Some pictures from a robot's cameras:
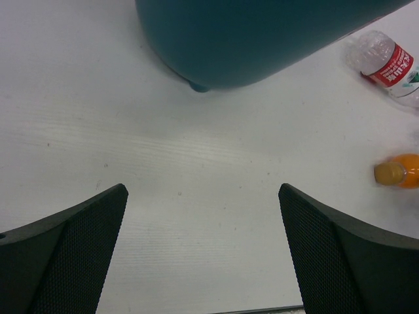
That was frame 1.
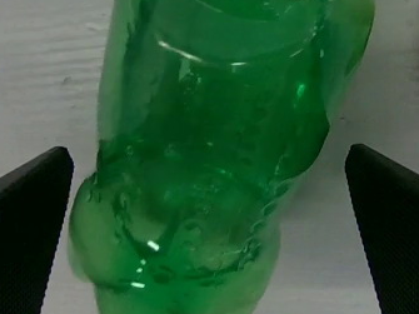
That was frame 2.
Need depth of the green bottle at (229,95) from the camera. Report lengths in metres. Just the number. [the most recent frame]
0.105
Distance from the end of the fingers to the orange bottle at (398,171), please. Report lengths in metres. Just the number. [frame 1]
0.426
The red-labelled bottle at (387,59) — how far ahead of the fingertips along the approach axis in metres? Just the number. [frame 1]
0.317
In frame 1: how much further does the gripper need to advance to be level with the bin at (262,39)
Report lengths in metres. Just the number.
0.113
